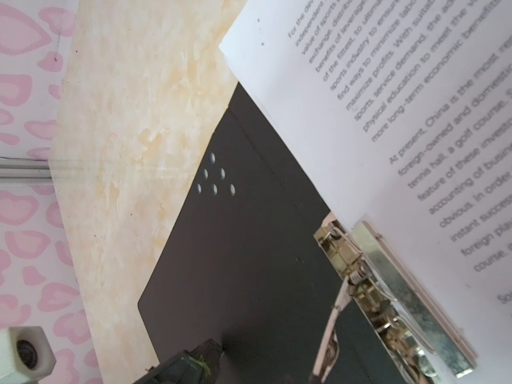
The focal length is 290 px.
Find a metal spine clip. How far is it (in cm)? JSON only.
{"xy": [414, 329], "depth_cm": 12.8}
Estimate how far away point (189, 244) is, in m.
0.247
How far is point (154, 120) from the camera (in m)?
0.267
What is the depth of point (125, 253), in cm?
35.0
